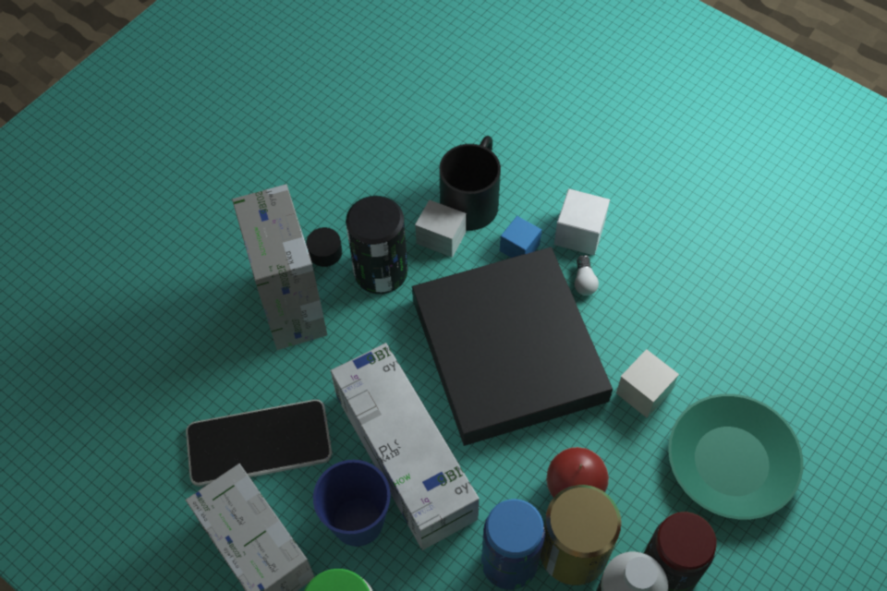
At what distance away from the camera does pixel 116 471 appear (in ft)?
4.011

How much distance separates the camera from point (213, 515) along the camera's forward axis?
1.123 m

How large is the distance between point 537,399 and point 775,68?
0.617 meters

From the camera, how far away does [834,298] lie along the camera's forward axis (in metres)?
1.321

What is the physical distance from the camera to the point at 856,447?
4.027 feet

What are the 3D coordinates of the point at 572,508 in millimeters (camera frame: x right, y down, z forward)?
(127, 210, 1082)

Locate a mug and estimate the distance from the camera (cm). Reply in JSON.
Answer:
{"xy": [469, 176], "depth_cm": 139.6}

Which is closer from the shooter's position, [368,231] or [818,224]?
[368,231]

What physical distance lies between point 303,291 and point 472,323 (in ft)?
0.662

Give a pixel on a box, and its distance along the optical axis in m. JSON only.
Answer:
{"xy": [281, 266], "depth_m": 1.159}

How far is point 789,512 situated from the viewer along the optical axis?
1191 mm

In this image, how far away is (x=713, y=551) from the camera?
1.065m

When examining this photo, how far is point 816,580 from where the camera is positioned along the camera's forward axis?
1.155 m

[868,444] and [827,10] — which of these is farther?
[827,10]

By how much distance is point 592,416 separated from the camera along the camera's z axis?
4.099 ft

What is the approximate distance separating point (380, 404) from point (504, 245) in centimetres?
27.7

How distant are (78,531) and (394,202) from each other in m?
0.499

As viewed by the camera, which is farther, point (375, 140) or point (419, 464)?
point (375, 140)

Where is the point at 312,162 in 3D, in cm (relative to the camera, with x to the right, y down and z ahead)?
(-17.0, -17.4, 142.9)
